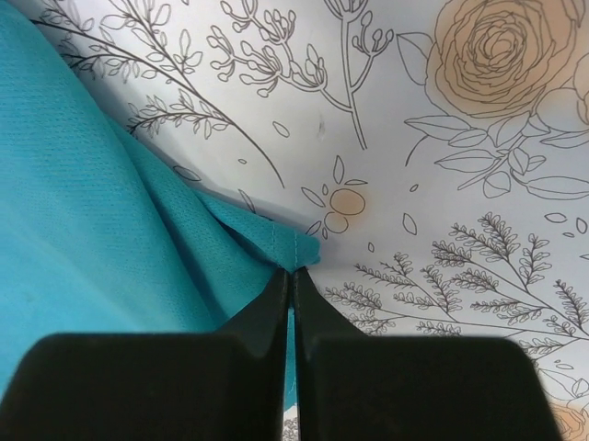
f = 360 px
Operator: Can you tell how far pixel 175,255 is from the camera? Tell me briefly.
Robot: Approximately 0.138 m.
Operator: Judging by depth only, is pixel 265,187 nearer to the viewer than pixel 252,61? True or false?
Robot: false
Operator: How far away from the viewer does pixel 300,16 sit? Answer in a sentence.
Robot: The camera is 0.103 m from pixel 300,16.
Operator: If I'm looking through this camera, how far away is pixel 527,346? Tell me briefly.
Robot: 0.152 m, roughly.
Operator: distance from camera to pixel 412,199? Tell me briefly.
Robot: About 0.127 m.
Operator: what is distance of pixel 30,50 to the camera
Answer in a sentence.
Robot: The depth is 0.111 m.
